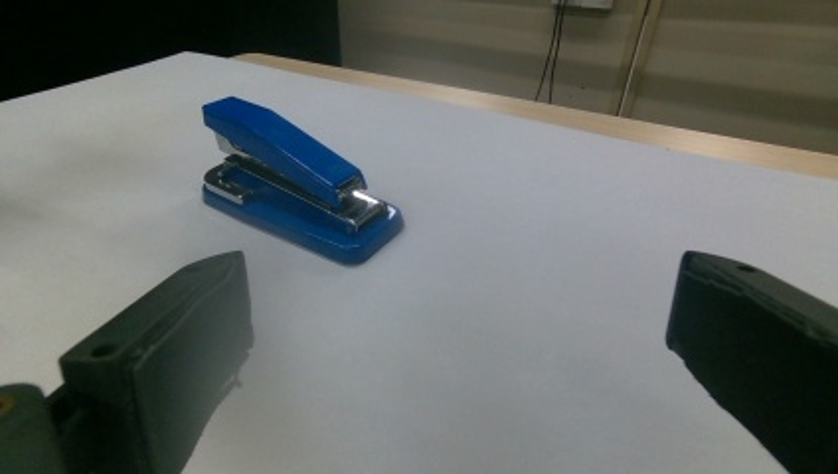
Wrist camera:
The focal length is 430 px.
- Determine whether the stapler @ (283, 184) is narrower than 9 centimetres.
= Yes.
